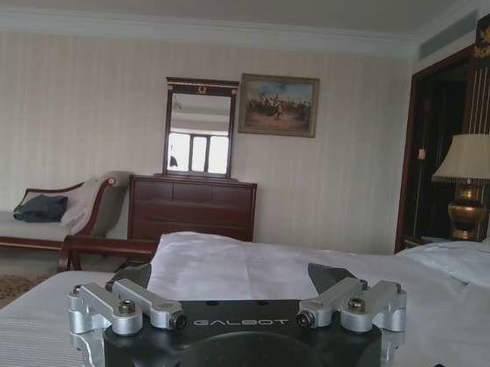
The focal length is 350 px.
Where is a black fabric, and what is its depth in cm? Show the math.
Location: (42, 208)
Endpoints: (16, 208), (65, 208)
Apparent span = 65 - 16 = 49 px
Actual span ≈ 45.1 cm
Depth = focal length · actual span / apparent span = 350 · 45.1 / 49 = 322.1 cm
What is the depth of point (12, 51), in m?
3.590
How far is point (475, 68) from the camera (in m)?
2.621
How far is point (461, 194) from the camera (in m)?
2.364
